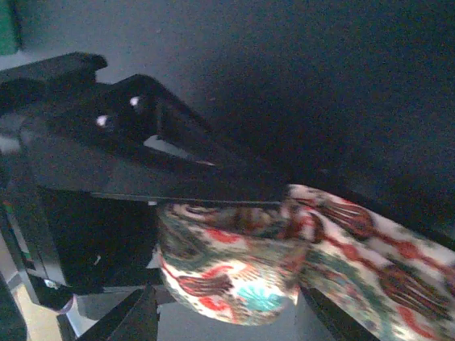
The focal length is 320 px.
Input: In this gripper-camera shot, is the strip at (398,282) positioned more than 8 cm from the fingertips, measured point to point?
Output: nope
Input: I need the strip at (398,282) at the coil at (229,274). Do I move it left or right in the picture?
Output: left
